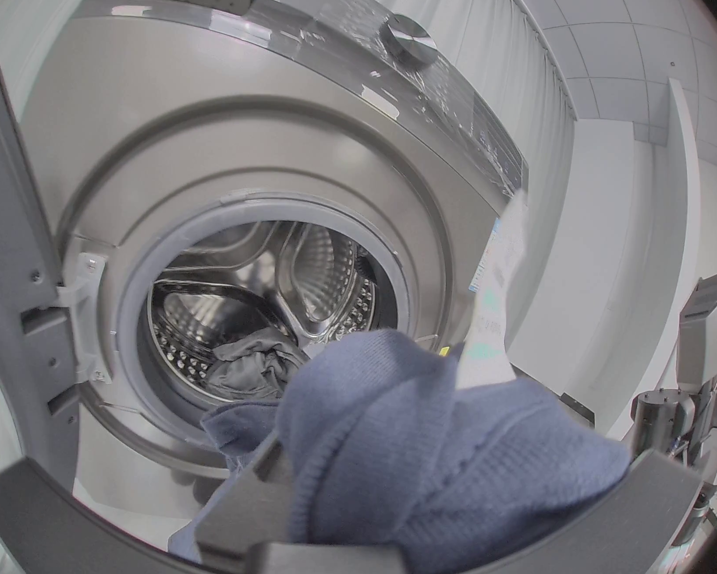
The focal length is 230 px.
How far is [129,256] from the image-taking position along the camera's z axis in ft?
0.375

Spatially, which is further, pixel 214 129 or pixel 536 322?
pixel 536 322

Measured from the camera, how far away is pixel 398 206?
0.214 m

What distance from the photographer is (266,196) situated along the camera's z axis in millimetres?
148

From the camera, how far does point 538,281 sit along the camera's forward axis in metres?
1.948

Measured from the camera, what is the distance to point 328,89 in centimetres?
13.6

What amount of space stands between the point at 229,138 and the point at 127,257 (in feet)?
0.379

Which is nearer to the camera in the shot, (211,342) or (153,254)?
(153,254)

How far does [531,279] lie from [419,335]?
7.186 feet

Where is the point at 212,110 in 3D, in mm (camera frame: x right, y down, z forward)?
(-97, -122, 110)

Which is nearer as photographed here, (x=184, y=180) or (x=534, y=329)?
(x=184, y=180)

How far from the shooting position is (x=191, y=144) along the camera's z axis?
11.3 cm

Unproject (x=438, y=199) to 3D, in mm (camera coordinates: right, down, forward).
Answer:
(86, -92, 227)

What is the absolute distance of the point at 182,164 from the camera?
116 mm

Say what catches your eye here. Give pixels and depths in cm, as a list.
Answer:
- steel drum (316,269): 52.9 cm

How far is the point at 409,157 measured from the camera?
0.191 meters

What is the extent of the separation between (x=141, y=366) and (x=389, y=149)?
0.999 ft

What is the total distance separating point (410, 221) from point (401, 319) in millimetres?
113
